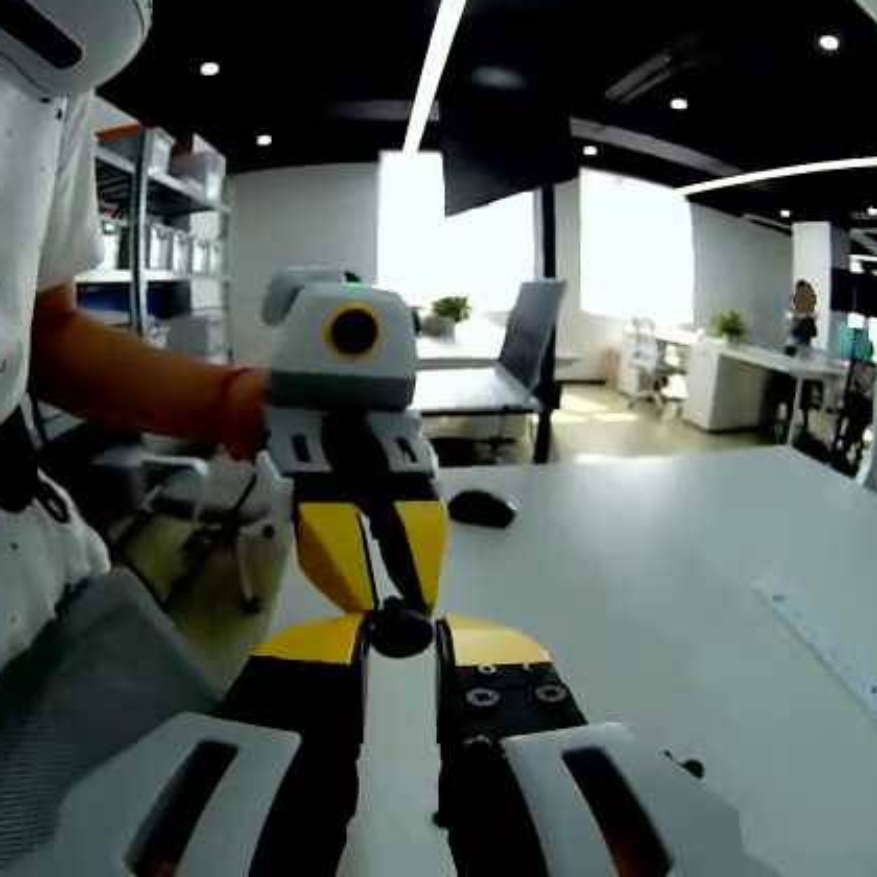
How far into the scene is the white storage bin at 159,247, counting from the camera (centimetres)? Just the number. 196.0
